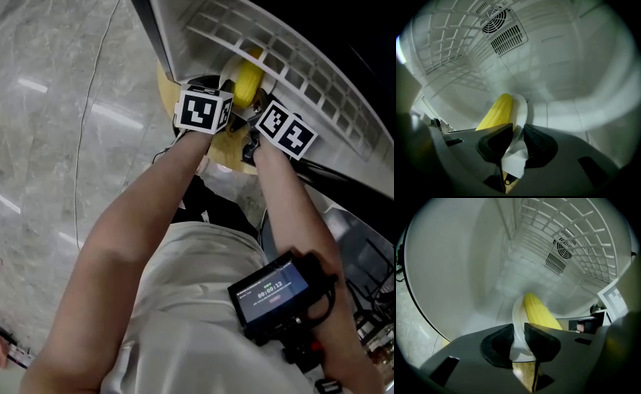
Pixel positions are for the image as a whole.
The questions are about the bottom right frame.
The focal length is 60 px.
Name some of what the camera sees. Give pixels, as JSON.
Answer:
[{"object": "corn", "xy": [539, 313]}, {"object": "open white fridge", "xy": [453, 267]}, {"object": "white plate", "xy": [517, 313]}]

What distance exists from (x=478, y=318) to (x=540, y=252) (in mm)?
249

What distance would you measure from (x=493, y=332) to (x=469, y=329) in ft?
0.18

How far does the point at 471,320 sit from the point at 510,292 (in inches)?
6.39

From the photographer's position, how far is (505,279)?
204 millimetres

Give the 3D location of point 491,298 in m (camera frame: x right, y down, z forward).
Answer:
(-0.078, 0.008, 0.156)

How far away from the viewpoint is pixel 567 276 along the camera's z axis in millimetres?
195

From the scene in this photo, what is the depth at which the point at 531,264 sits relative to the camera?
179 millimetres

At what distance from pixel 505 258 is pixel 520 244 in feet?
0.21

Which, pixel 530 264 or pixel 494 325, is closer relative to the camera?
pixel 494 325

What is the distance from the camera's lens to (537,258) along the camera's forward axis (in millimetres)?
170

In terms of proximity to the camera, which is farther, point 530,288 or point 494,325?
point 530,288

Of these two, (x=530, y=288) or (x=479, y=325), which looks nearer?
(x=479, y=325)

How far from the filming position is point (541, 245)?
146mm

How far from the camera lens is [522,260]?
17.3 cm

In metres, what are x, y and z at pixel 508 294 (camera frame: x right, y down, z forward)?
(-0.039, -0.006, 0.218)

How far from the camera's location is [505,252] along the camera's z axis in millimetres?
144

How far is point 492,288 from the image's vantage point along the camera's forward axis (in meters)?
0.18
